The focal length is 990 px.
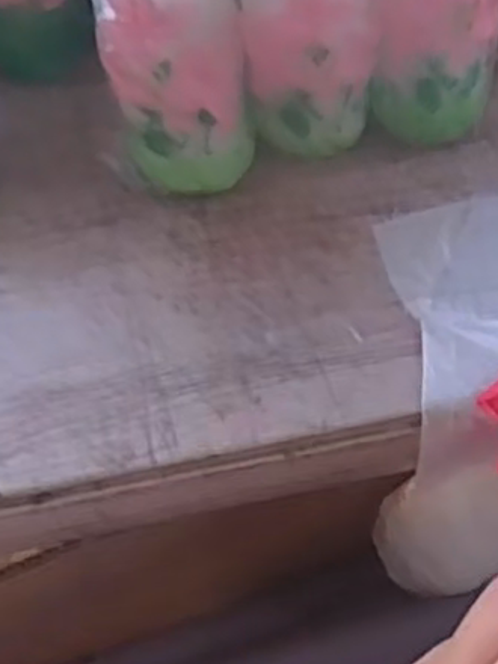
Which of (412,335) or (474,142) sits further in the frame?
(474,142)

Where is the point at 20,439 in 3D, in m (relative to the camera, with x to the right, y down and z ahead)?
(-0.071, 0.034, 0.314)

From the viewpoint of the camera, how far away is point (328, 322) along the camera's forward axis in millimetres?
324

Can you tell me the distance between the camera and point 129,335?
0.326 meters

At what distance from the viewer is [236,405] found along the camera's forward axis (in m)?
0.315

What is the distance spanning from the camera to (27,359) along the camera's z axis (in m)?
0.323

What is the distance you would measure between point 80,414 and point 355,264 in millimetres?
101

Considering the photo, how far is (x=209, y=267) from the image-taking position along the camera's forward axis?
0.334 metres

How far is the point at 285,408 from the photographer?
0.314 m

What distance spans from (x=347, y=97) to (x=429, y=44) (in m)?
0.031

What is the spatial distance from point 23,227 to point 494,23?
167 mm

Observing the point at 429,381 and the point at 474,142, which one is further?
the point at 474,142

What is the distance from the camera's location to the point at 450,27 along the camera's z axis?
0.299 m

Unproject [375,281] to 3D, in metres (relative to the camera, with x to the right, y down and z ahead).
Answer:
(0.042, -0.017, 0.328)

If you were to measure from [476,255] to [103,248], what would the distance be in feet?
0.409

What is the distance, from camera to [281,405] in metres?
0.314

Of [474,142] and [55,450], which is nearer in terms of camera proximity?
[55,450]

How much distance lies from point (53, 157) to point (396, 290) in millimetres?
127

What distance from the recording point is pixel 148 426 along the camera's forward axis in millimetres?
313

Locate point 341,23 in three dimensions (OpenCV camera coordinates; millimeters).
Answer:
(27, -87, 287)

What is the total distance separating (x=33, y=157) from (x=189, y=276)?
71mm
